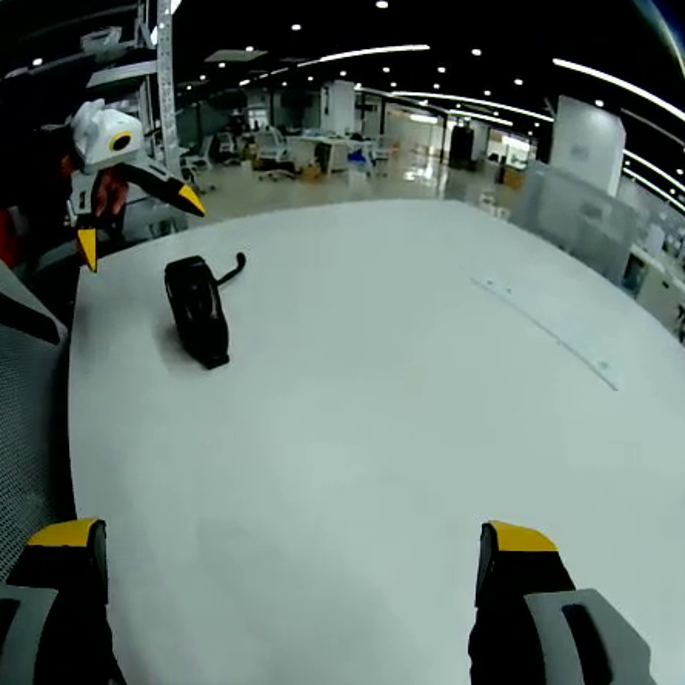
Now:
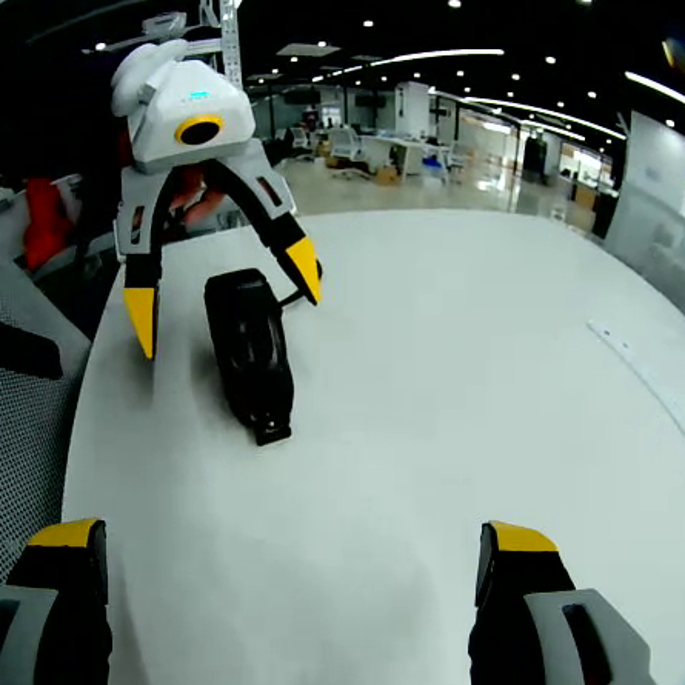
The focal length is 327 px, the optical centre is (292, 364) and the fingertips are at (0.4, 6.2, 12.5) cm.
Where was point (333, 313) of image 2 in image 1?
[262, 294]
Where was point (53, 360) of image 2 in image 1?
[53, 328]
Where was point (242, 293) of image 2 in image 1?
[192, 269]
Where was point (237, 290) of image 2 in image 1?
[188, 268]
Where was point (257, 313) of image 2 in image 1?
[203, 280]
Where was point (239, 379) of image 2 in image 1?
[191, 329]
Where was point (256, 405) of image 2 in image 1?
[203, 346]
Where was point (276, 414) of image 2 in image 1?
[216, 347]
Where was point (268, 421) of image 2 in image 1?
[213, 355]
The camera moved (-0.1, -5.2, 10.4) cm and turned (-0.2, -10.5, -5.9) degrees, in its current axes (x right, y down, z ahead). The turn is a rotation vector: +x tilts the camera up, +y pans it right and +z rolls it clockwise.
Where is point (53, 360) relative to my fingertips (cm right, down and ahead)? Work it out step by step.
In image 1: (53, 328)
Lens distortion: too large to triangulate
Estimated depth ≈ 21.1 cm
Right of the camera ≈ -19.2 cm
Down from the camera ≈ -0.3 cm
Offset = (right, down, depth) - fingertips = (-19.2, -0.3, 21.1) - (0.4, 6.2, 12.5) = (-19.6, -6.5, 8.6) cm
If I closed now, would that point be between the fingertips? no
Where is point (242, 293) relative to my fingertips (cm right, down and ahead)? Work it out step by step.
In image 1: (192, 269)
Lens distortion: too large to triangulate
Estimated depth ≈ 19.7 cm
Right of the camera ≈ -3.1 cm
Down from the camera ≈ -4.4 cm
Offset = (right, down, depth) - fingertips = (-3.1, -4.4, 19.7) - (0.4, 6.2, 12.5) = (-3.5, -10.6, 7.2) cm
If I closed now, would that point be between the fingertips? no
